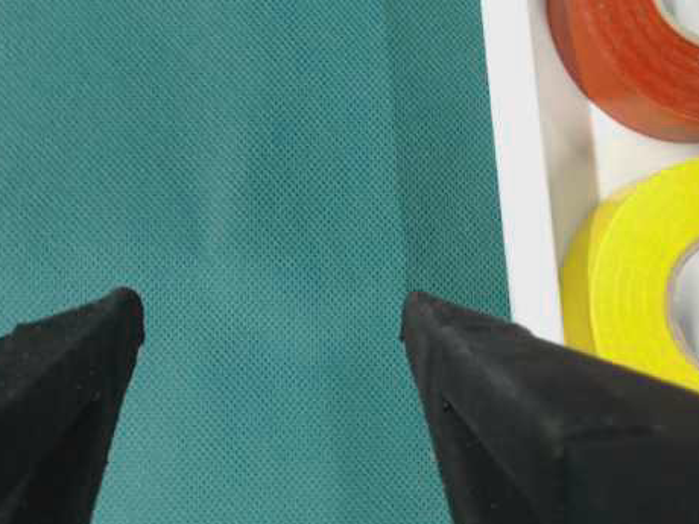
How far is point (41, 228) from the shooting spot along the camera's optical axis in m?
0.228

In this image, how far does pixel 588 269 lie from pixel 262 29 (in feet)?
0.324

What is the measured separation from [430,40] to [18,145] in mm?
106

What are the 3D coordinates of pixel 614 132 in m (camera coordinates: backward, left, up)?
(-0.260, -0.068, 0.033)

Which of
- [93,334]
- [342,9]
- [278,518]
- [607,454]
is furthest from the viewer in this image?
[342,9]

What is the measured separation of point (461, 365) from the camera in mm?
127

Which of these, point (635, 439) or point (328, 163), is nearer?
point (635, 439)

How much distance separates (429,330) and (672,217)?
0.391 ft

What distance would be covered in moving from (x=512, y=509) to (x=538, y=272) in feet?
0.307

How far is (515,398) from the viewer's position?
107 millimetres

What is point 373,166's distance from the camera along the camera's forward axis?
0.811 ft

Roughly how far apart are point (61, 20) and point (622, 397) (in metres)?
0.181

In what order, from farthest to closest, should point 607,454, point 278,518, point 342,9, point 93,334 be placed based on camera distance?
point 342,9 > point 278,518 > point 93,334 > point 607,454

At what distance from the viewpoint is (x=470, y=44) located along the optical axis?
257 millimetres

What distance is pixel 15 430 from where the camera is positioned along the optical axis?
100mm

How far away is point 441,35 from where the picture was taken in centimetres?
25.6

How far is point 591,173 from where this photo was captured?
0.257 metres

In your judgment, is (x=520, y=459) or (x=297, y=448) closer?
(x=520, y=459)

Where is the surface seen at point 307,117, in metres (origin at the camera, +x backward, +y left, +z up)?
(-0.245, 0.010, 0.036)

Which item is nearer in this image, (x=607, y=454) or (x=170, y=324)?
(x=607, y=454)

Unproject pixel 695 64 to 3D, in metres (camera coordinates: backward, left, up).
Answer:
(-0.246, -0.084, 0.048)

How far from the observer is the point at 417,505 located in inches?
9.34

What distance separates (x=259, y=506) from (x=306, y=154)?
3.38 inches
